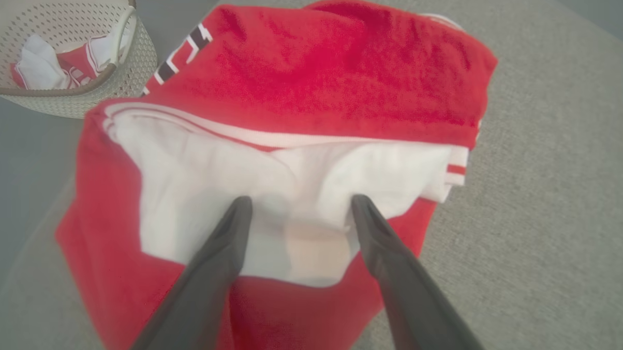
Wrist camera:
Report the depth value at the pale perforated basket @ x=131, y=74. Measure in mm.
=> 173 millimeters
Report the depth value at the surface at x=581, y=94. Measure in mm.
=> 176 millimeters
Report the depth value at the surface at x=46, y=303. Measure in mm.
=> 122 millimeters
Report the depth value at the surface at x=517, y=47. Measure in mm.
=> 182 millimeters
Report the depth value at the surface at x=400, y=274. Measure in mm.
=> 70 millimeters
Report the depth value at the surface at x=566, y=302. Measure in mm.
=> 132 millimeters
